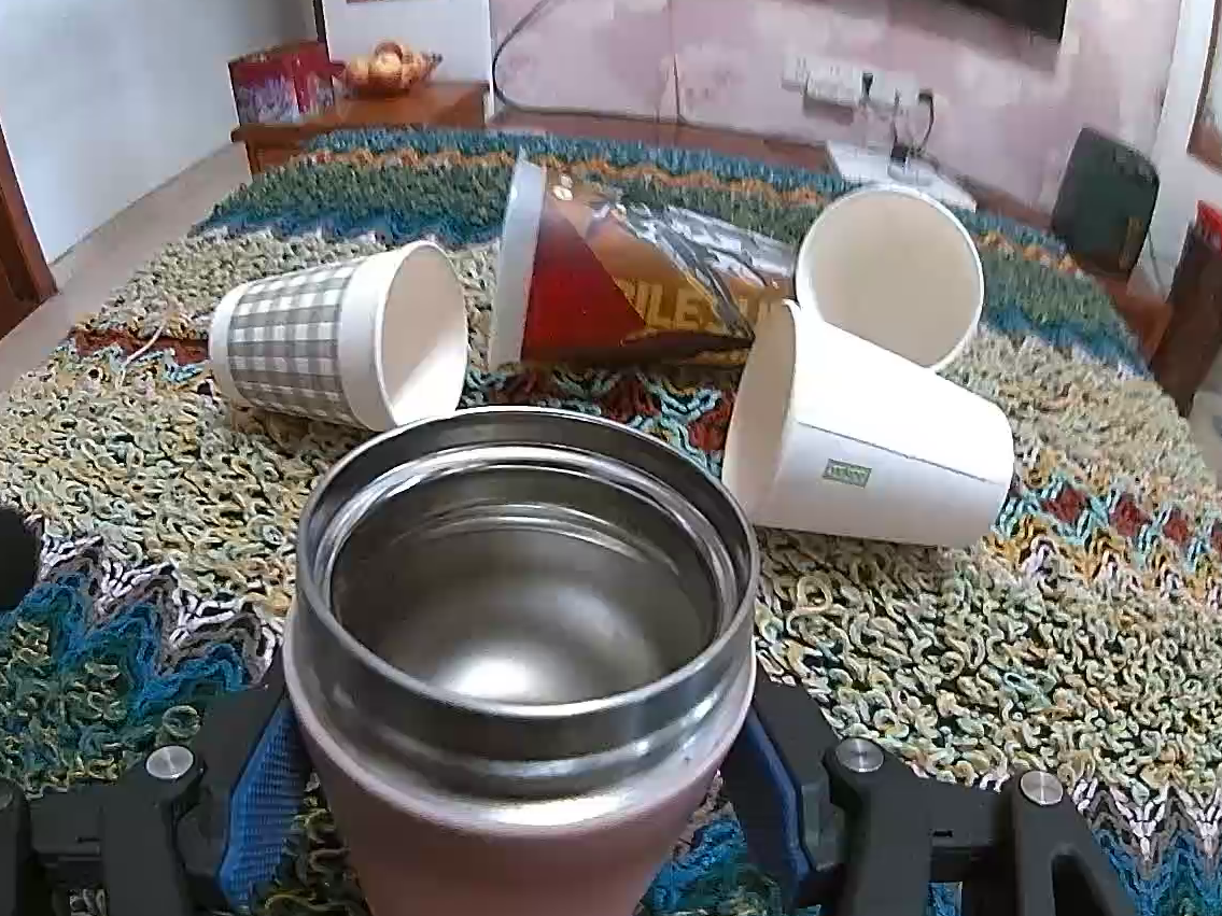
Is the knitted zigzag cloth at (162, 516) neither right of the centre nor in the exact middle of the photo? yes
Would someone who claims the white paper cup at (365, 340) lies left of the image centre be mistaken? no
